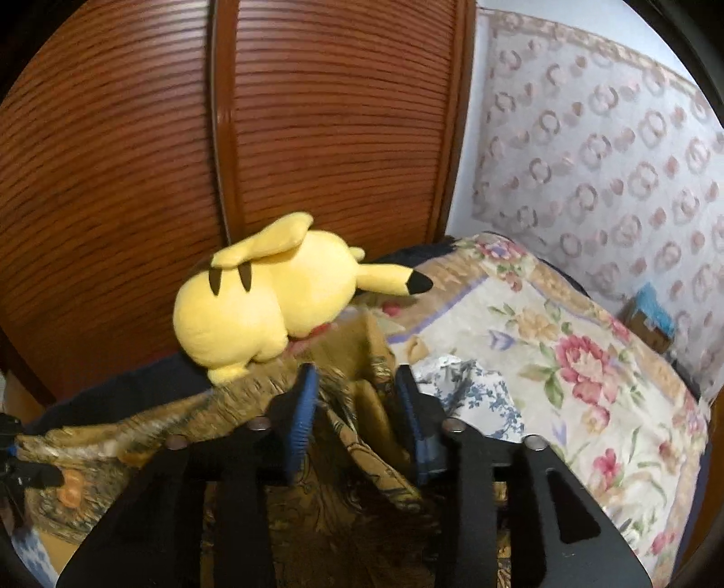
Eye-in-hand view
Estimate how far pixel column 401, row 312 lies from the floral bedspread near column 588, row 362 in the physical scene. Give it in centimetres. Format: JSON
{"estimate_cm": 59.6}

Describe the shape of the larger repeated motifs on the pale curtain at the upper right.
They are roughly ring-shaped.

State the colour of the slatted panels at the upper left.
Reddish brown

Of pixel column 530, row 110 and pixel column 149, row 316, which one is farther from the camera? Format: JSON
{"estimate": "pixel column 530, row 110"}

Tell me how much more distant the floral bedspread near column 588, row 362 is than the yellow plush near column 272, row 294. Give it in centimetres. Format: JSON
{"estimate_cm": 9.6}

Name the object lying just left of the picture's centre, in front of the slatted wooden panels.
It is a Pikachu plush toy lying on its front.

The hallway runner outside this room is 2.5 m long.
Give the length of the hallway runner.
2.5 m

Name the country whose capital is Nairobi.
Kenya

